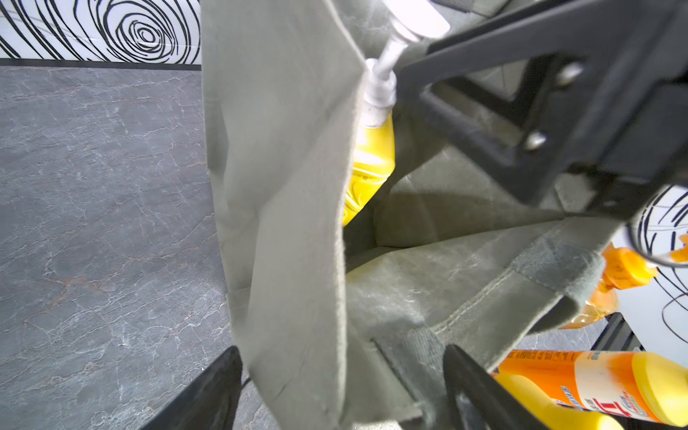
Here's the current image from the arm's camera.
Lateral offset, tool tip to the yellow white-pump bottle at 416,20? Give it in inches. Probably 1.4in right.
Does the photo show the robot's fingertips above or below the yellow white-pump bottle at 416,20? In the photo, the robot's fingertips are below the yellow white-pump bottle at 416,20.
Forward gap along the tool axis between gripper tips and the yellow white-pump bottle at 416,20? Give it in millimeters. 75mm or so.
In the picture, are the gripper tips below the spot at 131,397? No.
